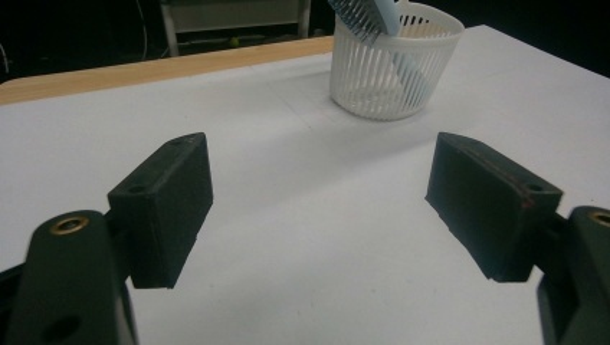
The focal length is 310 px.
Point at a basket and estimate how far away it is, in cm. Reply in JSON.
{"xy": [394, 66], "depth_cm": 30.0}
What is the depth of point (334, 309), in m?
0.193
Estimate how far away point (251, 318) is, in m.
0.184
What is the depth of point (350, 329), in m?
0.185
